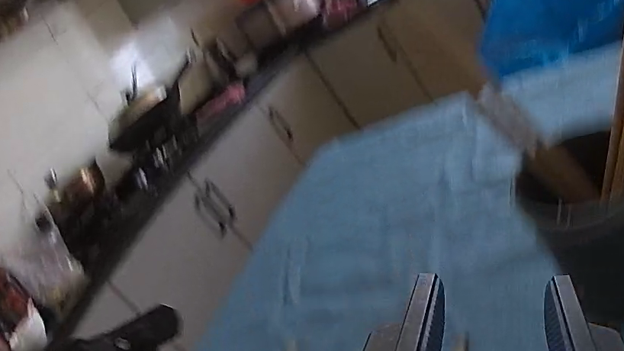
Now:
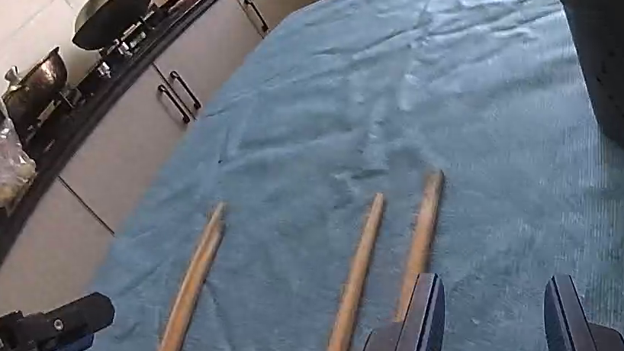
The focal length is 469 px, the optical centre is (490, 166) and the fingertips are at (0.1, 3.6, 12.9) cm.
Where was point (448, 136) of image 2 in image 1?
[469, 303]
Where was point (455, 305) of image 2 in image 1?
out of view
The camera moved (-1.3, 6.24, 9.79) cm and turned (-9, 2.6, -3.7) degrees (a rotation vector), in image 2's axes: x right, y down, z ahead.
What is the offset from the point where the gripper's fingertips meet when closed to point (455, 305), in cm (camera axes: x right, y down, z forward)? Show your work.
Match in image 1: out of view, so can't triangulate
Estimated depth ~ 17.3 cm
Right of the camera ~ -1.3 cm
Down from the camera ~ 5.3 cm
From the fingertips = (right, down, depth) - fingertips = (-1.3, 5.3, 17.3) - (0.1, 3.6, 12.9) = (-1.4, 1.7, 4.4) cm
Between the fingers? no
